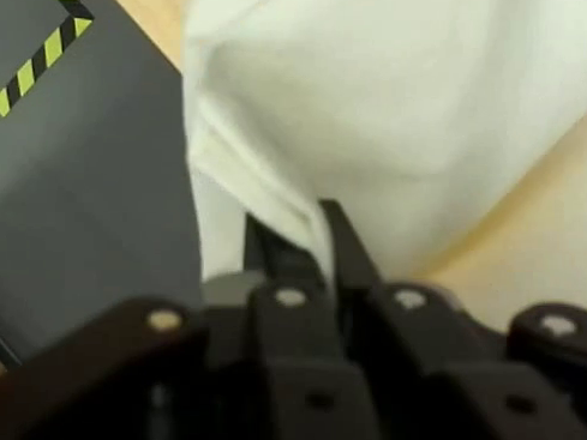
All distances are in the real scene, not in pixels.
Checking: how far is pixel <67, 5> from pixel <53, 91>? No need to be exact. -> Around 26 cm
In this picture, how far from the camera is pixel <67, 5>? No need to be exact. -> Around 196 cm
which one is more distant pixel <355, 139> or pixel <53, 91> -> Pixel <53, 91>
Is it pixel <569, 79> or pixel <447, 361> that's farther from the camera? -> Pixel <569, 79>
which one closer to camera, pixel <265, 345> or pixel <67, 143>? -> Pixel <265, 345>
Estimate how far pixel <355, 139> lies from pixel <265, 345> in the physical scene. No need to be exact. -> Around 8 cm
What is the Euclidean distance between pixel <67, 143> and pixel <447, 361>? No need to be exact. -> Around 223 cm
